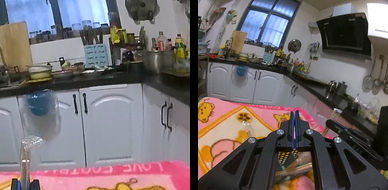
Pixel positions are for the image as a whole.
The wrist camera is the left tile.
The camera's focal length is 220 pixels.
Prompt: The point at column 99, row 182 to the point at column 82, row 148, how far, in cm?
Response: roughly 92.2 cm

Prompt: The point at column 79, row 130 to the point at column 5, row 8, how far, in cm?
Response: roughly 142.8 cm

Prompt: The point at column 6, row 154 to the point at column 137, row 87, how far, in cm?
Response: roughly 102.8 cm

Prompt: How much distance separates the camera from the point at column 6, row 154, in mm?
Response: roughly 1415 mm

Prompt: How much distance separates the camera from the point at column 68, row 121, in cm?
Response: roughly 138.6 cm

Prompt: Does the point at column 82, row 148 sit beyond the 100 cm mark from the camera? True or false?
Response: true

